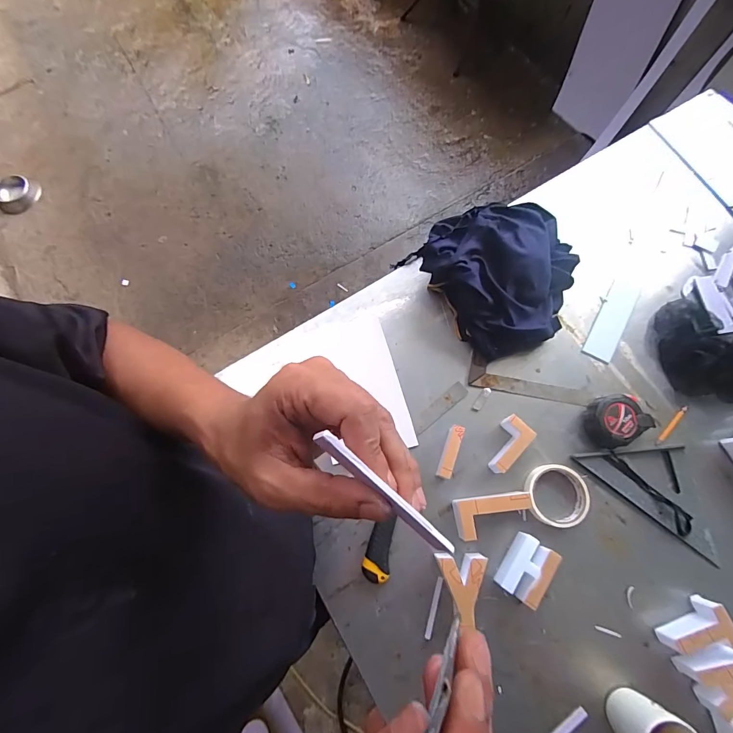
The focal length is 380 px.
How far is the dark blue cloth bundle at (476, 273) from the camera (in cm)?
66.6
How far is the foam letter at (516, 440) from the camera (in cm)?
60.3
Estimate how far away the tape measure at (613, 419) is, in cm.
61.1
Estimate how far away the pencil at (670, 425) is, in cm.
61.7
